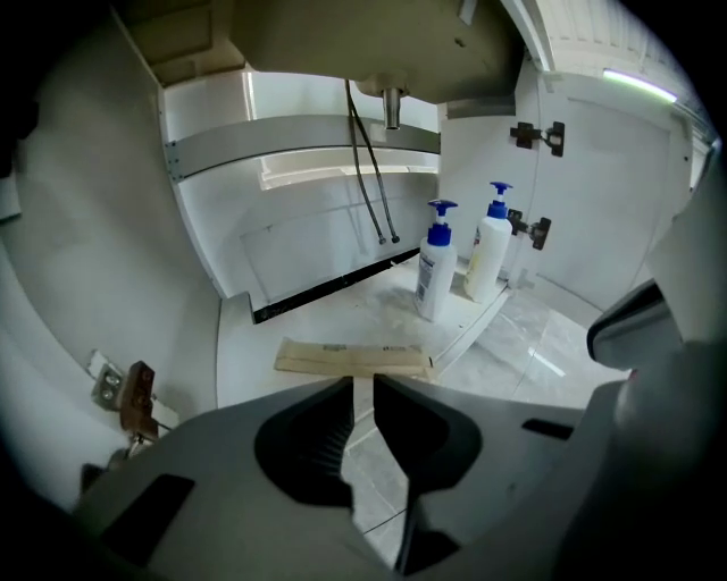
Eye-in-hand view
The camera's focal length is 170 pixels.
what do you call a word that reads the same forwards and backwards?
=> it's called a palindrome.
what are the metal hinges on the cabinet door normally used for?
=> they let the door swing open and shut while staying attached to the cabinet.
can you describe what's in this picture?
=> a gripper is reaching into an open white cabinet under a sink, where two white pump bottles with blue tops stand near a flat tan item, with two thin hoses hanging behind.
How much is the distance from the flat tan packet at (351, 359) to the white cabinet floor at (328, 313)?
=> roughly 10.0 centimetres
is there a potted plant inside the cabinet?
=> no, there's no potted plant in there.
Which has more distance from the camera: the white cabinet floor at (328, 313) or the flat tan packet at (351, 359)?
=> the white cabinet floor
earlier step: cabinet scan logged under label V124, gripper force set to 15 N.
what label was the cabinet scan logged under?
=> it was logged under V124.
